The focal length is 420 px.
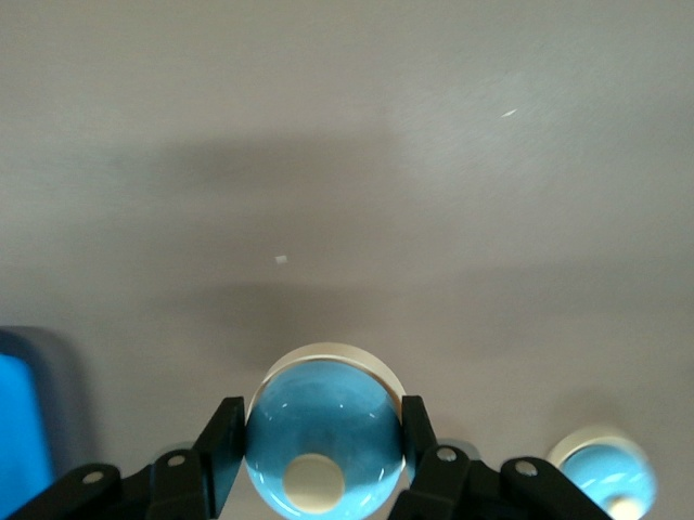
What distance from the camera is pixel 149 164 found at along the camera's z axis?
0.27 metres

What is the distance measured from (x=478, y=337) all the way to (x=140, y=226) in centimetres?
24.0

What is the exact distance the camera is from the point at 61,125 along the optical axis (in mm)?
262

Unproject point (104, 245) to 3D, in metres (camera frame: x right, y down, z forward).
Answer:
(-0.165, -0.011, 0.281)

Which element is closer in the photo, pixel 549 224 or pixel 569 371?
pixel 549 224

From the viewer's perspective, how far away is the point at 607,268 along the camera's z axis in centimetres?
27.1

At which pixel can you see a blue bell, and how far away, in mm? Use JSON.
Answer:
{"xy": [320, 444], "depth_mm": 134}

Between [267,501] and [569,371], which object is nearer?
[267,501]

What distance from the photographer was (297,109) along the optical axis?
25.5 centimetres

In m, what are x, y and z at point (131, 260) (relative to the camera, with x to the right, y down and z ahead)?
(-0.148, -0.001, 0.283)

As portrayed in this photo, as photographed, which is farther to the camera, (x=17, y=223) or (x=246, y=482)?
(x=246, y=482)

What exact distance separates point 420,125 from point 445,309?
0.12 meters

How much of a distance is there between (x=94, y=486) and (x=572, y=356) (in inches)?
11.27

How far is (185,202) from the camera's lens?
10.70 inches

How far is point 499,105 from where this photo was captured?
250mm

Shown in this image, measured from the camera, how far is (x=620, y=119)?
24.9cm

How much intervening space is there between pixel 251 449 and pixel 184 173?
187mm

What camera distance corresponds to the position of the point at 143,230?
0.910 ft
